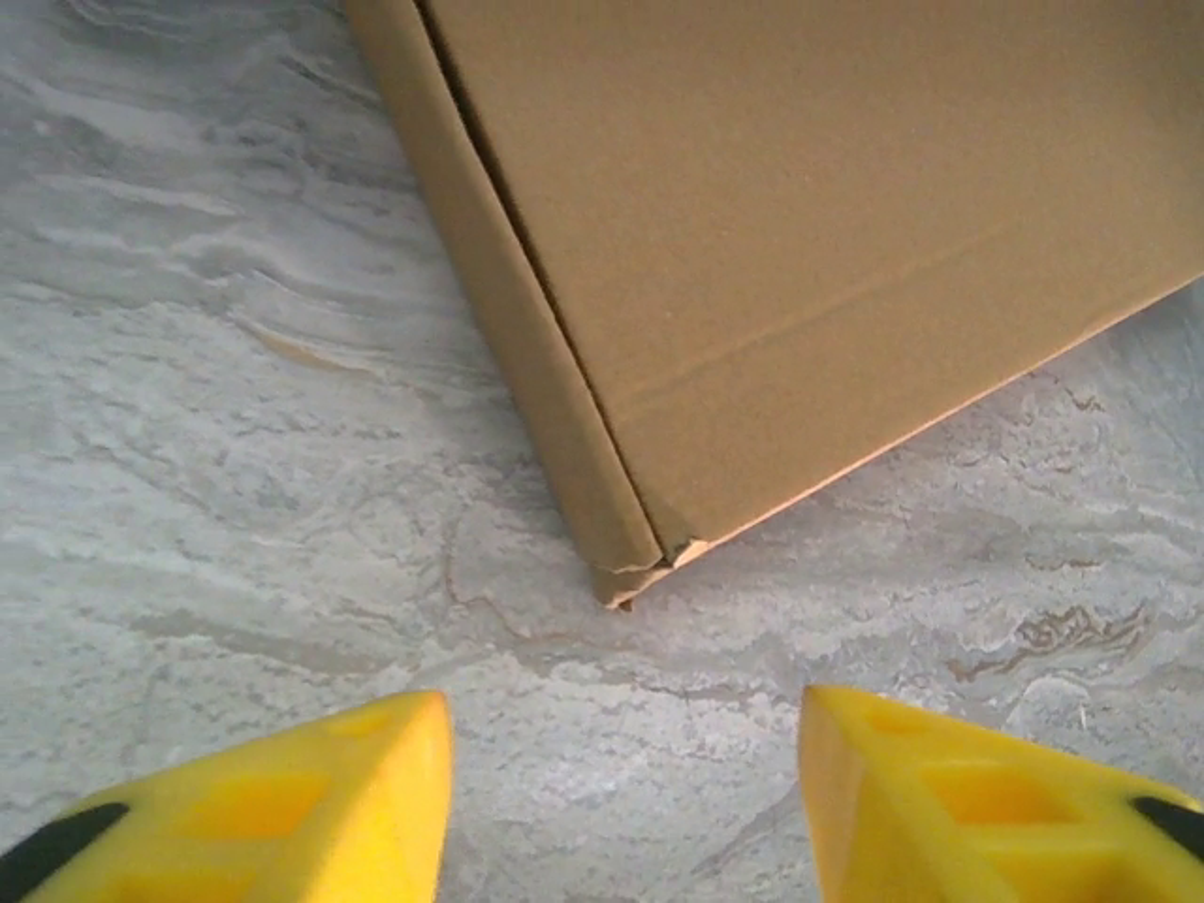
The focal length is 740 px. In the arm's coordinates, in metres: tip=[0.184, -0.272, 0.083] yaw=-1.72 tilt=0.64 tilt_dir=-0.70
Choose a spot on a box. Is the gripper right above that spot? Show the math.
Box: at (755, 236)
Spot straight below the gripper: (502, 643)
Gap right in the image: about 0.039 m
Gap up in the image: about 0.080 m
Image right, in the arm's axes = (cos(yaw), sin(yaw)) = (cos(-1.72), sin(-1.72)) = (-0.149, -0.989)
Image up, in the arm's axes = (-sin(yaw), cos(yaw)) = (0.989, -0.149)
Move = gap right * image right + gap up * image up = 0.039 * (-0.149, -0.989) + 0.080 * (0.989, -0.149) = (0.073, -0.050) m
New position = tip + move = (0.184, -0.272) + (0.073, -0.050) = (0.257, -0.322) m
Length of the move = sqrt(0.073^2 + (-0.050)^2) = 0.088 m
Lined up (within 0.02 m)? 0.088 >= 0.02, so no
